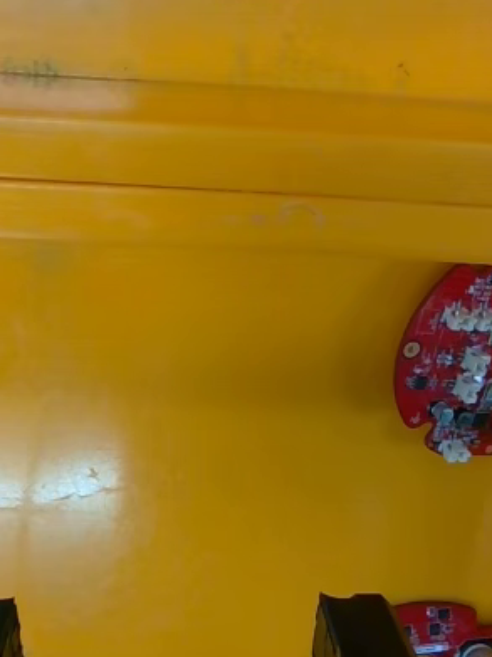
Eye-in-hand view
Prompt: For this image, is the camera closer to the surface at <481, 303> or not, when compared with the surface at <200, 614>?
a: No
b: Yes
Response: b

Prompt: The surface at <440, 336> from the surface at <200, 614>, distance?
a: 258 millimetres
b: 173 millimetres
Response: b

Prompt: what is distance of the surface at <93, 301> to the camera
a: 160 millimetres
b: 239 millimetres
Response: b

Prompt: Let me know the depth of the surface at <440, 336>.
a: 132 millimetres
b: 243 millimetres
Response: b

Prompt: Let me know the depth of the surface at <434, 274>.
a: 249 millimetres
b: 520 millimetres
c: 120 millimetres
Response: a

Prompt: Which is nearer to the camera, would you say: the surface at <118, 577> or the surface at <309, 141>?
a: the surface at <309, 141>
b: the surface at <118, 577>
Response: a

